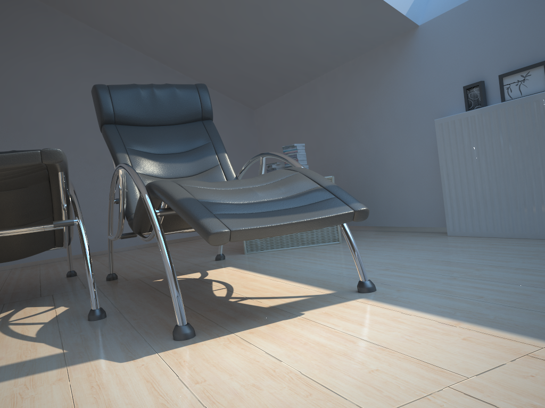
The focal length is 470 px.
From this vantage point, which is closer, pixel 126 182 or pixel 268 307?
pixel 268 307

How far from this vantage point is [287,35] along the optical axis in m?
4.05

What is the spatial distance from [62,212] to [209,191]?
870mm

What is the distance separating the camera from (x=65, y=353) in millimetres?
1554

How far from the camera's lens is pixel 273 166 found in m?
3.85

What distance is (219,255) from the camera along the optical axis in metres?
3.42

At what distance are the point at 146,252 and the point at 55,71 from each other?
7.06 ft

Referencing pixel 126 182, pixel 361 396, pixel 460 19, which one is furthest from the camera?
pixel 460 19

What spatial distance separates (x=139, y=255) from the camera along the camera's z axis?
4.48 metres

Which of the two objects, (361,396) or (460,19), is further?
(460,19)

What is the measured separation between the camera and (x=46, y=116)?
4.91 metres

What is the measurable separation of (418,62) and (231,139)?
2.86 metres

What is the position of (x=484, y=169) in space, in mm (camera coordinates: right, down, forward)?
(1302, -211, 2898)

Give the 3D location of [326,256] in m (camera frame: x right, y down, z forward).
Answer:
(0.34, 0.33, 2.96)

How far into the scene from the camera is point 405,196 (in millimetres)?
3717

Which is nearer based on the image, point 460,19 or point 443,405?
point 443,405

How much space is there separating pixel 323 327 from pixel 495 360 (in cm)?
54

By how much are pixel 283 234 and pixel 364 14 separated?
2477mm

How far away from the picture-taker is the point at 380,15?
341cm

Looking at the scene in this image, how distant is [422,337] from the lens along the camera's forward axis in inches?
50.8

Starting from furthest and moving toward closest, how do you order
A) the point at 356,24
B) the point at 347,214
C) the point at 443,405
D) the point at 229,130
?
the point at 229,130
the point at 356,24
the point at 347,214
the point at 443,405

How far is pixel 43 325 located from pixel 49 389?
0.86m

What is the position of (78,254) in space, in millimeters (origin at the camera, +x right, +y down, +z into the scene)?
(-2057, 533, 5005)
